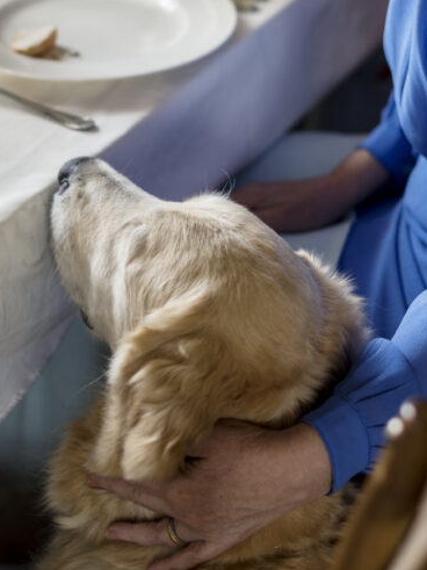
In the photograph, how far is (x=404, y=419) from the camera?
0.57 m

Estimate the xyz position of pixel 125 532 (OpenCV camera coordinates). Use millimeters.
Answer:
(-93, 261, 1157)

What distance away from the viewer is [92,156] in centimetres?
123

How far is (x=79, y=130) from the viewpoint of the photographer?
1.27 metres

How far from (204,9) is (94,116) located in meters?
0.29

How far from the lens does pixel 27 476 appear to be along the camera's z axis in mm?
1661

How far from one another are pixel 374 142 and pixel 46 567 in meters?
0.81

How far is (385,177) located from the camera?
1.66 meters

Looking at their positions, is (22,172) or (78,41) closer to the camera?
(22,172)

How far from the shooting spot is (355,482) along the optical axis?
1.26 metres

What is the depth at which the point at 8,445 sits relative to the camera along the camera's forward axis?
5.49 ft

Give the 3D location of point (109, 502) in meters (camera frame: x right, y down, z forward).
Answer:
(-0.11, 0.23, 1.18)

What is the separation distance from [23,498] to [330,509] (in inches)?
33.2

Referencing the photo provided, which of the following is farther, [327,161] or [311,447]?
[327,161]

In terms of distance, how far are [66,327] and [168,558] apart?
1.11 ft

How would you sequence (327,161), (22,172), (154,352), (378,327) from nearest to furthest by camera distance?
(154,352) < (22,172) < (378,327) < (327,161)

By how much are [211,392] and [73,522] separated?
0.96ft

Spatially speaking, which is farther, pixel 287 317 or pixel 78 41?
pixel 78 41

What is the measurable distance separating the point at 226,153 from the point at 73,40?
289 mm

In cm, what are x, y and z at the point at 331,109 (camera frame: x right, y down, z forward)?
(27, -40, 239)

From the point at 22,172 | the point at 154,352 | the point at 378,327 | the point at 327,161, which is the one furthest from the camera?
the point at 327,161

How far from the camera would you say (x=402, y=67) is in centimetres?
135

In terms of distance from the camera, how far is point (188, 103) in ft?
4.59
